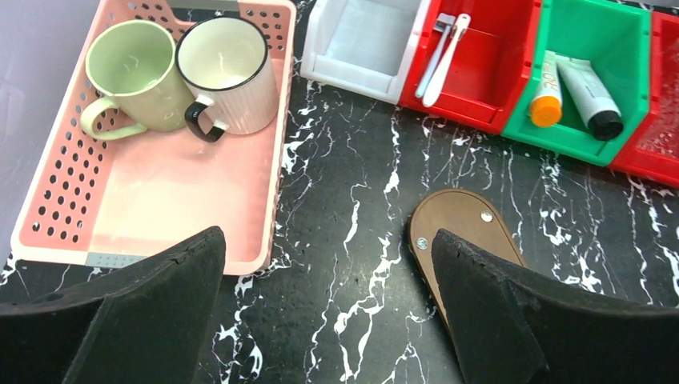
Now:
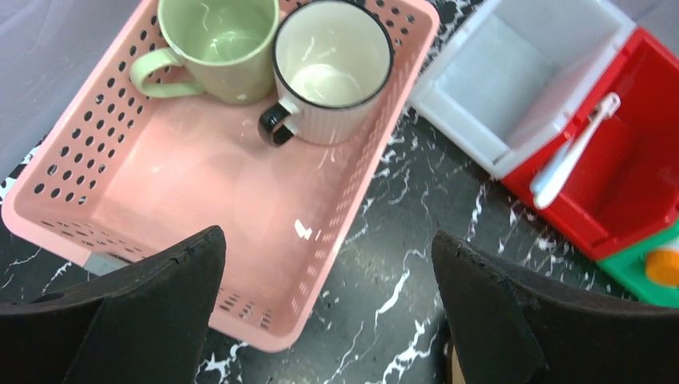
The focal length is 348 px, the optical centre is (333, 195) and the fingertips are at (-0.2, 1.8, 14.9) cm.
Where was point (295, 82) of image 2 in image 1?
[202, 82]
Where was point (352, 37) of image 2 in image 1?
[231, 39]
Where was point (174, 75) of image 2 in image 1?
[120, 124]
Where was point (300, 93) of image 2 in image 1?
[207, 86]
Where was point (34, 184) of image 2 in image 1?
[30, 223]
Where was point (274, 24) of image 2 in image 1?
[173, 50]
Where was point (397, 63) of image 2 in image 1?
[282, 52]
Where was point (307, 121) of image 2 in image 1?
[226, 111]
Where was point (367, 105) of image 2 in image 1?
[259, 76]
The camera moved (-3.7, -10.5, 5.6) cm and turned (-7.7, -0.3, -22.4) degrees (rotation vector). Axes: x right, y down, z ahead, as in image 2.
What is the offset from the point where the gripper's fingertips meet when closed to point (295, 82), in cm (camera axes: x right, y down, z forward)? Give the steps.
Same point in image 1: (202, 82)
Lens distortion: small
With the camera's turn undone = (202, 82) rotated by (7.7, 0.3, 22.4) degrees = (261, -16)
Disparity in y = -16 - 82 = -98 px
Pixels from centre = -16 - 195 = -211 px
Depth = (focal length * move down - pixels from centre * move ahead) / disparity = (348 * (-10.5) - (-211) * 5.6) / (-98) = (-3654 - (-1181.6)) / (-98) = -2472.4 / (-98) = 25.2 cm
Right of the camera = (x - centre x) * depth / focal length = (295 - 333) * 25.2 / 348 = -2.8 cm
Down from the camera = (y - centre y) * depth / focal length = (82 - 195) * 25.2 / 348 = -8.2 cm
From the fingertips = (right, down, depth) - fingertips = (-2.8, -8.2, 25.2) - (-0.2, 1.8, 14.9) = (-2.6, -10.0, 10.3) cm
If I closed now, would that point be between the fingertips? no
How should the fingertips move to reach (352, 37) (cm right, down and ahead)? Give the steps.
Same point in image 1: (231, 39)
Lens distortion: small
With the camera's turn undone = (231, 39) rotated by (7.7, 0.3, 22.4) degrees = (307, -50)
Disparity in y = -50 - 37 = -87 px
Pixels from centre = -50 - 195 = -245 px
Depth = (focal length * move down - pixels from centre * move ahead) / disparity = (348 * (-10.5) - (-245) * 5.6) / (-87) = (-3654 - (-1372)) / (-87) = -2282 / (-87) = 26.2 cm
Right of the camera = (x - centre x) * depth / focal length = (352 - 333) * 26.2 / 348 = 1.4 cm
Down from the camera = (y - centre y) * depth / focal length = (37 - 195) * 26.2 / 348 = -11.9 cm
From the fingertips = (right, down, depth) - fingertips = (1.4, -11.9, 26.2) - (-0.2, 1.8, 14.9) = (1.6, -13.7, 11.3) cm
If I closed now, would that point be between the fingertips? no
